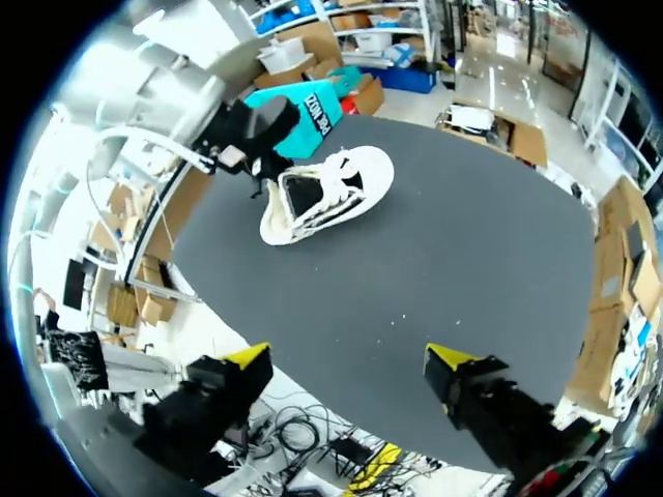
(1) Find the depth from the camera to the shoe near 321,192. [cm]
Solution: 30.1
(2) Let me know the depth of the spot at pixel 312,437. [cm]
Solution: 86.0
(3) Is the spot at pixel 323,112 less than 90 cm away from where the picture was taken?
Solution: Yes.
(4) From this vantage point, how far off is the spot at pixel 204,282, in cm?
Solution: 50.6
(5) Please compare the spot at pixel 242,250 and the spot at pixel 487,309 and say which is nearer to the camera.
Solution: spot at pixel 487,309
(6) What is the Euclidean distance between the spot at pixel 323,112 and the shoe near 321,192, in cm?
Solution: 37.3
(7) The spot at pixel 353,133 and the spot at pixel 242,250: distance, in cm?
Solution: 44.1
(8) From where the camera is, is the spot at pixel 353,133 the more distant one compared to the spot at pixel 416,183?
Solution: Yes.
